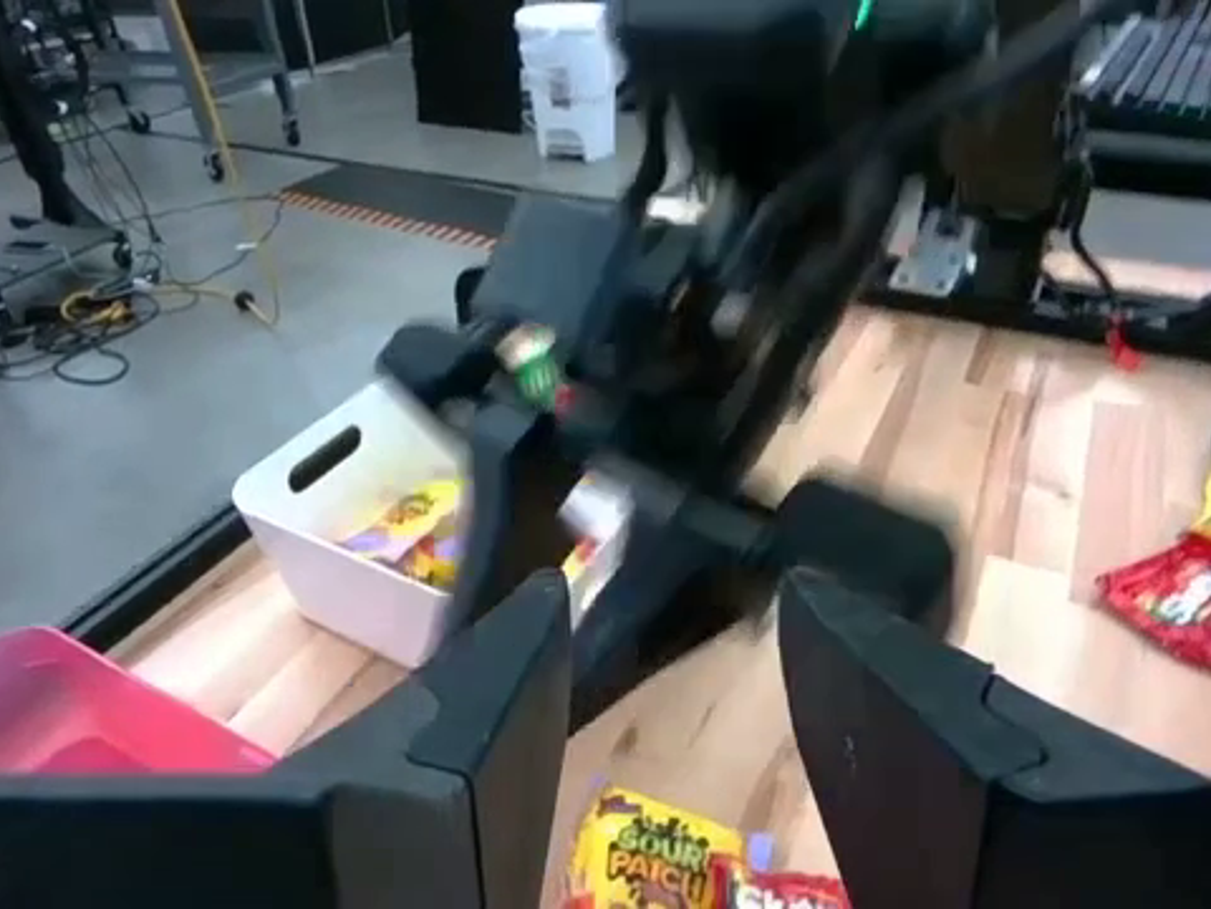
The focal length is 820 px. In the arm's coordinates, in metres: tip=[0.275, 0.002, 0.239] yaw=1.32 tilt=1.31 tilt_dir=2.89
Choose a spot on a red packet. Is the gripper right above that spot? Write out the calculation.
Red packet: at (1181, 594)
Going straight down, the gripper lands: below the picture
Gap right in the picture ≈ 0.284 m
Gap up in the picture ≈ 0.221 m
Picture right, in the arm's axes = (cos(yaw), sin(yaw)) = (cos(1.32), sin(1.32)) = (0.248, 0.969)
Picture up, in the arm's axes = (-sin(yaw), cos(yaw)) = (-0.969, 0.248)
Move = gap right × picture right + gap up × picture up = 0.284 × (0.248, 0.969) + 0.221 × (-0.969, 0.248) = (-0.144, 0.330) m
New position = tip + move = (0.275, 0.002) + (-0.144, 0.330) = (0.131, 0.332) m
Distance to move = √((-0.144)² + 0.330²) = 0.360 m
Lined up (within 0.02 m)? 0.360 ≥ 0.02, so no
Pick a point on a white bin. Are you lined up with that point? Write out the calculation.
White bin: at (379, 445)
Going straight down, the gripper lands: below the picture
Gap right in the picture ≈ -0.147 m
Gap up in the picture ≈ 0.334 m
Picture right, in the arm's axes = (cos(yaw), sin(yaw)) = (cos(1.32), sin(1.32)) = (0.248, 0.969)
Picture up, in the arm's axes = (-sin(yaw), cos(yaw)) = (-0.969, 0.248)
Move = gap right × picture right + gap up × picture up = -0.147 × (0.248, 0.969) + 0.334 × (-0.969, 0.248) = (-0.360, -0.060) m
New position = tip + move = (0.275, 0.002) + (-0.360, -0.060) = (-0.085, -0.058) m
Distance to move = √((-0.360)² + (-0.060)²) = 0.365 m
Lined up (within 0.02 m)? 0.365 ≥ 0.02, so no
